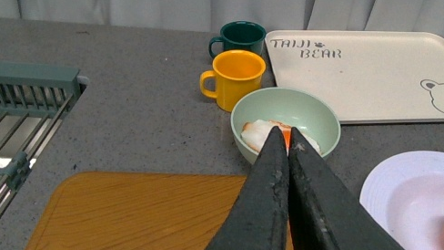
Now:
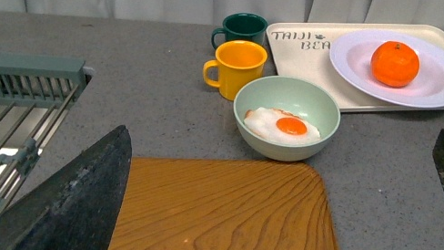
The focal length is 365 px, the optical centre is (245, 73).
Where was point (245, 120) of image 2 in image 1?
[242, 134]
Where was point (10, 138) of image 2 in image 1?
[2, 149]
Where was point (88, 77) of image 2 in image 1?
[83, 86]
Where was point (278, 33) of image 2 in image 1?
[277, 41]
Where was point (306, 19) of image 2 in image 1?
[305, 26]
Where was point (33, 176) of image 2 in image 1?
[23, 192]
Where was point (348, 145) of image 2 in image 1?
[349, 159]
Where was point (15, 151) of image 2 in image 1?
[7, 162]
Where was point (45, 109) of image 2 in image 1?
[39, 119]
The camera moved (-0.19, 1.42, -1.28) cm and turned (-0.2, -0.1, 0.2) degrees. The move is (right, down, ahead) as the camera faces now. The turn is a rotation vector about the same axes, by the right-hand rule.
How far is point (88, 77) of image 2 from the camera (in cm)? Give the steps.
Match in image 1: (83, 86)
Lens distortion: small
With the camera's turn undone = (83, 86) rotated by (0.2, 0.1, -0.2) degrees = (84, 85)
Parallax in y = 85 − 77 = 8 px, too small to triangulate
Estimated depth ≈ 61.8 cm
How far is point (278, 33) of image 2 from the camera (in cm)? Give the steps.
Match in image 1: (277, 41)
Lens distortion: small
With the camera's turn undone = (277, 41) rotated by (0.2, 0.1, -0.2) degrees = (278, 40)
Parallax in y = 40 − 33 = 7 px, too small to triangulate
Estimated depth ≈ 73.2 cm
